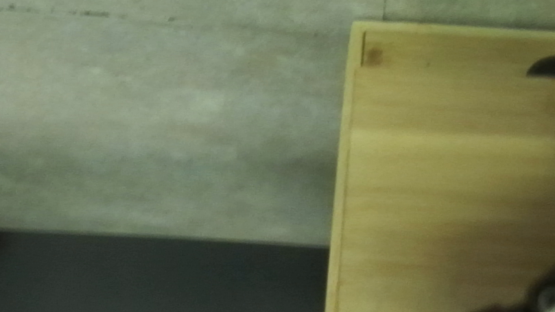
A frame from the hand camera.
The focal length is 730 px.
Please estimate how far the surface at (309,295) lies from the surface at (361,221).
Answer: 45.5 cm.
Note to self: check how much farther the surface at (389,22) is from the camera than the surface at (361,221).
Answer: 14.2 cm.
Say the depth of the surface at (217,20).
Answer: 34.1 cm.
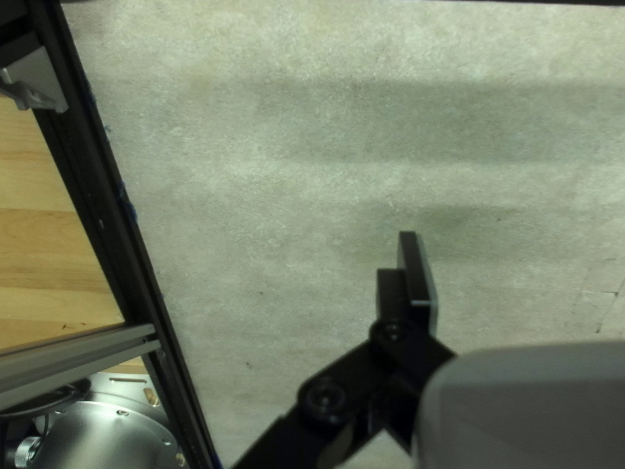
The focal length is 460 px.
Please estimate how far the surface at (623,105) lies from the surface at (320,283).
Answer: 20.0 cm.
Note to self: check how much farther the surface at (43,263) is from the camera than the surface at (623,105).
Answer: 12.0 cm.
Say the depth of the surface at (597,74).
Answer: 20.4 cm.
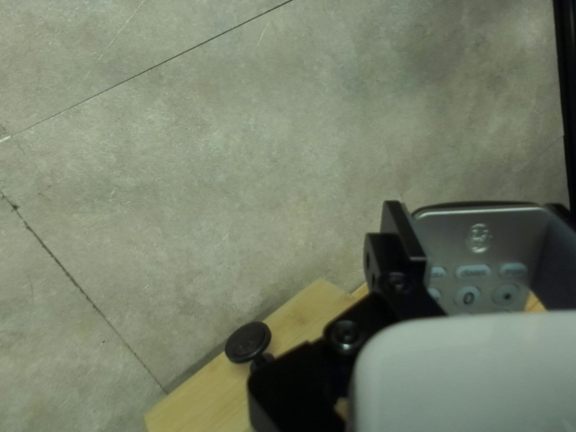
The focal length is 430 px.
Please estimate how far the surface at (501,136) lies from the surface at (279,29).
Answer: 33.8 cm.
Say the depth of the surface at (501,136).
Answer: 54.3 cm.
